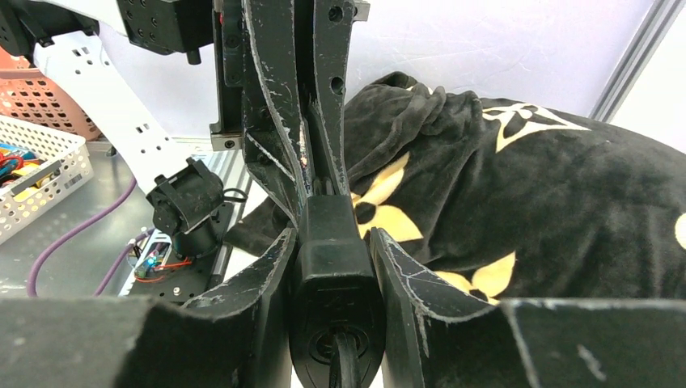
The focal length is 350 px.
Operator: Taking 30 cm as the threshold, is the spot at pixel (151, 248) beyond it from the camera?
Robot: Yes.
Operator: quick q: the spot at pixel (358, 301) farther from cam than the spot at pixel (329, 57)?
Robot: No.
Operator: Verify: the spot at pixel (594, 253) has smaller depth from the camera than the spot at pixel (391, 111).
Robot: Yes.
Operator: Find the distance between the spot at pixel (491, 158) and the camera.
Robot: 43.1 cm.
